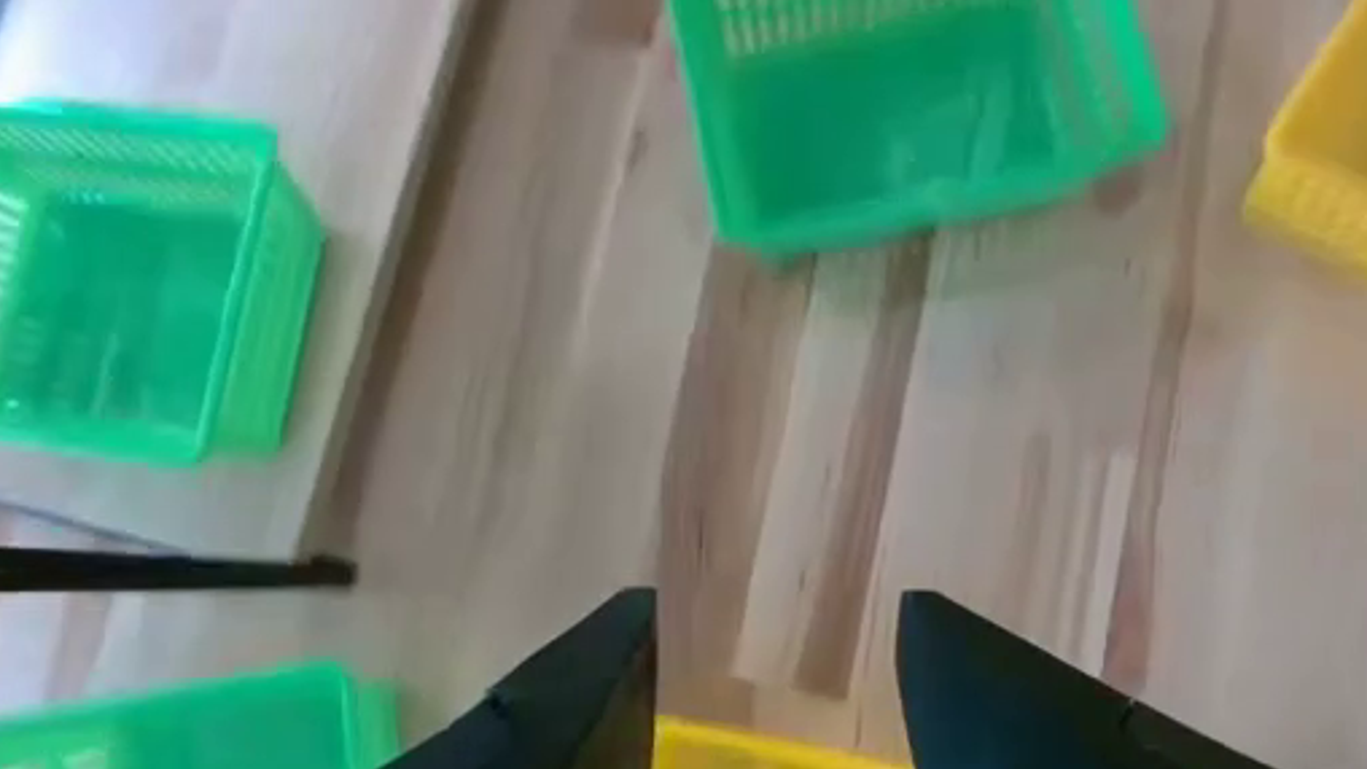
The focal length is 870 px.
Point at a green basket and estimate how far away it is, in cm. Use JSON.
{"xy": [82, 240], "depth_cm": 33.9}
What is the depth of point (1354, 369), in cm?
31.7
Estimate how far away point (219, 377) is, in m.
0.266
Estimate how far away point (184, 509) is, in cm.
32.2
